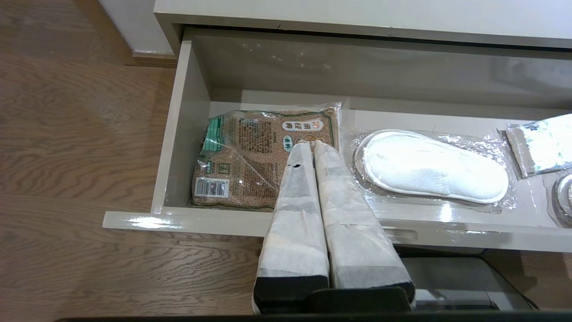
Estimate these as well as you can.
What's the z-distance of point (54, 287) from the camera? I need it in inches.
34.0
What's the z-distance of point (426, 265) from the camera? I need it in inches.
25.6
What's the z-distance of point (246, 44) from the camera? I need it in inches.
17.9
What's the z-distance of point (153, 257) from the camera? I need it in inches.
34.9
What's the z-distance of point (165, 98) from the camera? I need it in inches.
41.4
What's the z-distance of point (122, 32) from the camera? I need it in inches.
37.8
